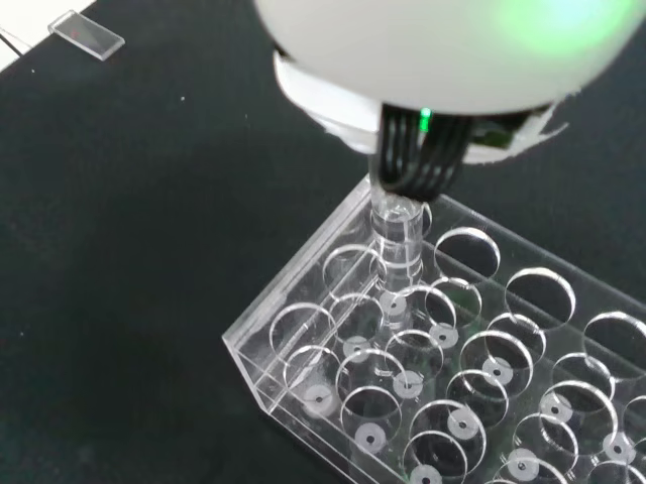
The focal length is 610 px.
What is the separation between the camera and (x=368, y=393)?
9.17 inches

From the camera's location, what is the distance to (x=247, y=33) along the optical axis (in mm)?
342

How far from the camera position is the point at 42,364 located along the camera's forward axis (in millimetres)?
250

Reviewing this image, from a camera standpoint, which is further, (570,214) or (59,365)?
(570,214)

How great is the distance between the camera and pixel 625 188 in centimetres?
27.9

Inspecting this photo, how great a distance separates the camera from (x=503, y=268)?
19.9 cm

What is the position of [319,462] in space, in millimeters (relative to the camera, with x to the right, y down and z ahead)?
(-2, 80, 225)

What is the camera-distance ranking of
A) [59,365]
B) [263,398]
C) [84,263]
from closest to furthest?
[263,398] → [59,365] → [84,263]

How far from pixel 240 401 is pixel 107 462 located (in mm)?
52

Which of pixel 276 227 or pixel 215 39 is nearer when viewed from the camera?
pixel 276 227

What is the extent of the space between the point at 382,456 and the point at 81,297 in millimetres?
141

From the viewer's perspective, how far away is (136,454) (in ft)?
0.754

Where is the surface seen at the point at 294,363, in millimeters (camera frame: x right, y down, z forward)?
(-11, 43, 221)

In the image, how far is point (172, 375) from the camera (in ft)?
0.802

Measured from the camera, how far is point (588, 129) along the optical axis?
0.297m

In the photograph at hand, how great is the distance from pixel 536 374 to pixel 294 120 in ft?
0.539

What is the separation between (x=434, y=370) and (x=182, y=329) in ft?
0.338
